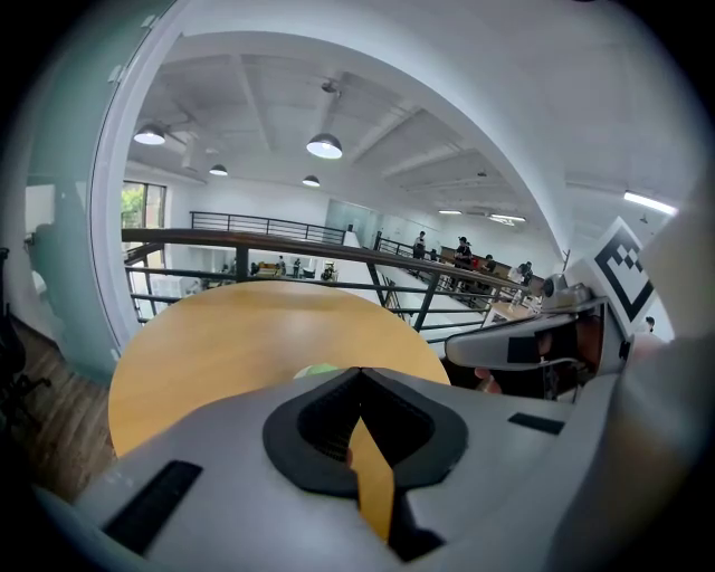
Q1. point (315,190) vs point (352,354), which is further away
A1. point (315,190)

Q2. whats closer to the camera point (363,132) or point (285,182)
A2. point (363,132)

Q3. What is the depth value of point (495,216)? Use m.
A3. 4.68

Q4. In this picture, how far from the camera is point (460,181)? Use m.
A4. 4.25

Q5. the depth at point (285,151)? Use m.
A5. 4.48

